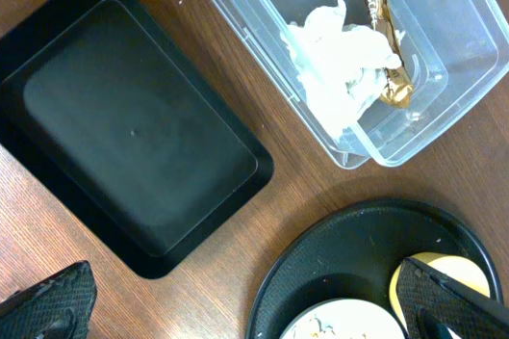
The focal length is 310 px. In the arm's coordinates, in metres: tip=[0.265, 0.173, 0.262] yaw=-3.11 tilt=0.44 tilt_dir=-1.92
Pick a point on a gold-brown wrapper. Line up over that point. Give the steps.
Gold-brown wrapper: at (396, 93)
Spot straight below the gripper: (207, 182)
Error right in the picture ≈ 0.219 m
Error up in the picture ≈ 0.107 m
Picture right, in the arm's axes = (cos(yaw), sin(yaw)) = (cos(-3.11), sin(-3.11)) = (-1.000, -0.032)
Picture up, in the arm's axes = (-sin(yaw), cos(yaw)) = (0.032, -1.000)
Move = error right · picture right + error up · picture up = 0.219 · (-1.000, -0.032) + 0.107 · (0.032, -1.000) = (-0.216, -0.114) m
Target = tip + move = (0.265, 0.173) + (-0.216, -0.114) = (0.049, 0.059) m
Distance to move = √((-0.216)² + (-0.114)²) = 0.244 m
Lined up to begin with (within 0.02 m)? 0.244 ≥ 0.02, so no
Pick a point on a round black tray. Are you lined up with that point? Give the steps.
Round black tray: at (339, 262)
Spot straight below the gripper: (207, 182)
Error right in the picture ≈ 0.167 m
Error up in the picture ≈ -0.103 m
Picture right, in the arm's axes = (cos(yaw), sin(yaw)) = (cos(-3.11), sin(-3.11)) = (-1.000, -0.032)
Picture up, in the arm's axes = (-sin(yaw), cos(yaw)) = (0.032, -1.000)
Move = error right · picture right + error up · picture up = 0.167 · (-1.000, -0.032) + (-0.103) · (0.032, -1.000) = (-0.170, 0.098) m
Target = tip + move = (0.265, 0.173) + (-0.170, 0.098) = (0.095, 0.271) m
Distance to move = √((-0.170)² + 0.098²) = 0.196 m
Lined up (within 0.02 m)? 0.196 ≥ 0.02, so no
